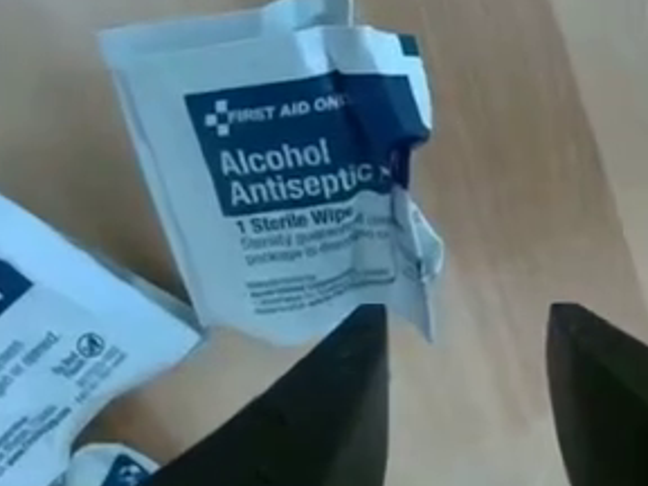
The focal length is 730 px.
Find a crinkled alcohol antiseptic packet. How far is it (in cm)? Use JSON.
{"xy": [295, 167], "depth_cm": 9.2}
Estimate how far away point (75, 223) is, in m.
0.114
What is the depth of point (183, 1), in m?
0.106
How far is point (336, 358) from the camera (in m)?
0.085
